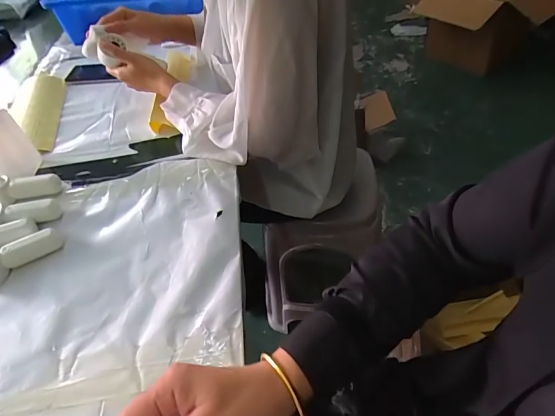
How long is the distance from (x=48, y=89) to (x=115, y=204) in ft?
1.346

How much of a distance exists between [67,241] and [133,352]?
0.206 metres

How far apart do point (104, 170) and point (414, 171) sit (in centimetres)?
130.0

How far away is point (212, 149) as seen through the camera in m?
0.605

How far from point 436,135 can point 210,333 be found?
1617 mm

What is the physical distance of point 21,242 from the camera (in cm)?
48.9

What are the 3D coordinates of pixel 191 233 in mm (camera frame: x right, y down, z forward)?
(-112, 33, 507)

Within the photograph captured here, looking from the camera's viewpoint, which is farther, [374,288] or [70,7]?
[70,7]

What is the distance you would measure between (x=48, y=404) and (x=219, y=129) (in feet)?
1.295

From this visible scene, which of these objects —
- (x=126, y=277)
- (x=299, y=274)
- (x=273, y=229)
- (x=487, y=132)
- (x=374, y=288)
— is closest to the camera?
(x=374, y=288)

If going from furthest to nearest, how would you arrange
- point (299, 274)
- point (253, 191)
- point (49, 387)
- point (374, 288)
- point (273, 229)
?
point (299, 274), point (273, 229), point (253, 191), point (49, 387), point (374, 288)

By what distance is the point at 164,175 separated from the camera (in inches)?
23.74

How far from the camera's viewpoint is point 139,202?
55.7 centimetres

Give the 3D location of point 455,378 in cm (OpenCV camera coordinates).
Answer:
(17.5, 16.8, 38.0)

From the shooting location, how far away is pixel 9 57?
1072 mm

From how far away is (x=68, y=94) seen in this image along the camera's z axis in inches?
32.24

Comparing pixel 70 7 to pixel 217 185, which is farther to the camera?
pixel 70 7

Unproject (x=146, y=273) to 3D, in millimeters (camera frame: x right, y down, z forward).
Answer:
(-158, 80, 473)

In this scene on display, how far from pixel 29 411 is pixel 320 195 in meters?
0.511

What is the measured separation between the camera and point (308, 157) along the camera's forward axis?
667 millimetres

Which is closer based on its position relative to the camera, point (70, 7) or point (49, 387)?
point (49, 387)

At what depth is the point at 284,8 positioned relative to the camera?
483 mm

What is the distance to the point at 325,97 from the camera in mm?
627
